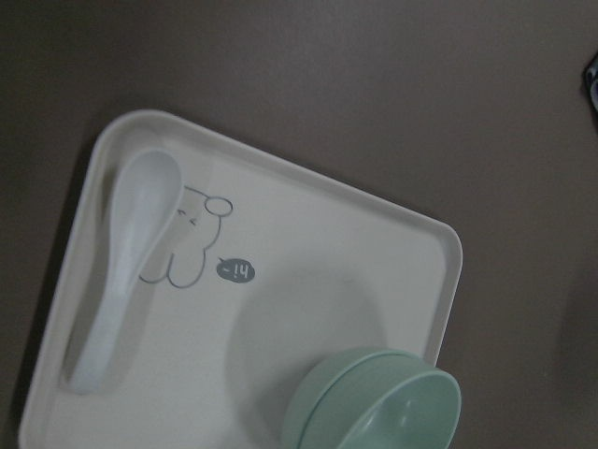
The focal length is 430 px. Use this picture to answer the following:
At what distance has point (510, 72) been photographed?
1.336 feet

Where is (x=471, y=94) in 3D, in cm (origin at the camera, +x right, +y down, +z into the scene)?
(15.4, -11.7, 38.6)

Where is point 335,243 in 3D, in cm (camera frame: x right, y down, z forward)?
(2.8, 1.3, 33.3)

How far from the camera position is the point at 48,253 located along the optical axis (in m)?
0.24

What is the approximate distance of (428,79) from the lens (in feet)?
1.18

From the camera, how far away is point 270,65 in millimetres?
295

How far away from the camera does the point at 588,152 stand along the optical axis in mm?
480

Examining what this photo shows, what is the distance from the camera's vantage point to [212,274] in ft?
0.95

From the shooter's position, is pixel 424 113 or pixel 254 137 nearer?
pixel 254 137

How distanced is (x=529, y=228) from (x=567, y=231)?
68 mm

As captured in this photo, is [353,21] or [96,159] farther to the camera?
[353,21]

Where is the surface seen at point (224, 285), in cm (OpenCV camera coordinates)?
(-5.0, 4.0, 29.3)

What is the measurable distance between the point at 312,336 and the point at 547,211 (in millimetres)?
297

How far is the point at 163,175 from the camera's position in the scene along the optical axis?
0.25 m

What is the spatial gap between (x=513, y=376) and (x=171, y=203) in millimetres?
401

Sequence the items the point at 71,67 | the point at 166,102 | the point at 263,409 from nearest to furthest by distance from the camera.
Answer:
the point at 71,67, the point at 166,102, the point at 263,409

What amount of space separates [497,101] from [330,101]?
0.601ft

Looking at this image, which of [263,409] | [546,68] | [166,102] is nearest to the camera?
[166,102]

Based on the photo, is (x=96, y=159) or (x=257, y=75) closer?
(x=96, y=159)

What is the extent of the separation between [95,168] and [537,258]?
42.8 cm

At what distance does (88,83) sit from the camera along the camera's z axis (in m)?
0.24

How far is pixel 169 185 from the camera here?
0.829ft

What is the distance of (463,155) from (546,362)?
0.27 meters
